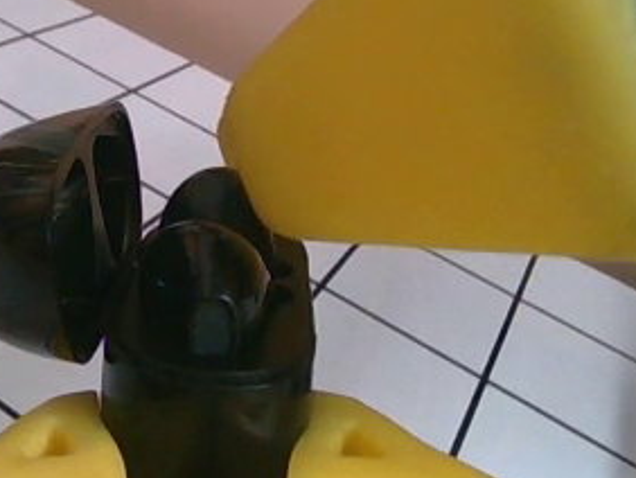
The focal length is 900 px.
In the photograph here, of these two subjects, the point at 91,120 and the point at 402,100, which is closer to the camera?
the point at 402,100

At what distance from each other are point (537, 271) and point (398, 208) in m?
0.580

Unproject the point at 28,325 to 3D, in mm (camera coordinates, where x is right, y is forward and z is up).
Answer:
(-26, 79, -8)

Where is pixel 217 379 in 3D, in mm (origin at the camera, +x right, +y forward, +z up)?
(-9, 79, -12)

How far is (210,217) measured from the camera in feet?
0.288

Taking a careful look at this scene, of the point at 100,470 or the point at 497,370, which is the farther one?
the point at 497,370

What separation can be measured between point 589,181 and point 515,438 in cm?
43.6

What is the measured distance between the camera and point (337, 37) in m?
0.072

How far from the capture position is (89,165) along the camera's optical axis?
3.35 inches

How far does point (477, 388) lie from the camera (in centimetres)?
50.3

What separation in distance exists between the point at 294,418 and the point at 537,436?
428 mm

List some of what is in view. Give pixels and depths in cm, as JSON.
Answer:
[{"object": "glossy black oval charging case", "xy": [195, 330], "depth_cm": 7.9}]

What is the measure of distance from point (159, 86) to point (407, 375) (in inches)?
11.87

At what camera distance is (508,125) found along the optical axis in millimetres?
66

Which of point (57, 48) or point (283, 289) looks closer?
point (283, 289)

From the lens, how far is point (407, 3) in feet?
0.221

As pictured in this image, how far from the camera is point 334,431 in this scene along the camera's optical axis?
0.083 m

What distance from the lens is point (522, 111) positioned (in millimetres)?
65
